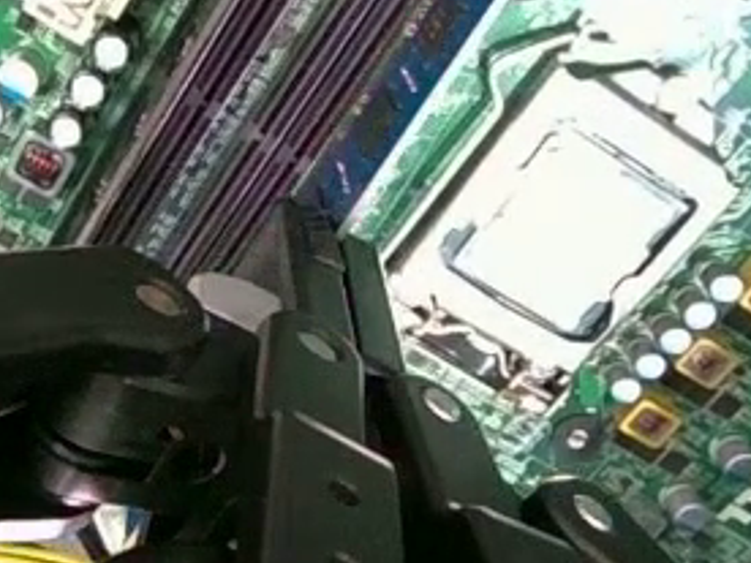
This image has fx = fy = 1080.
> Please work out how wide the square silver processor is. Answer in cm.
5.5 cm
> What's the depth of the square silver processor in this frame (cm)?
21.0 cm
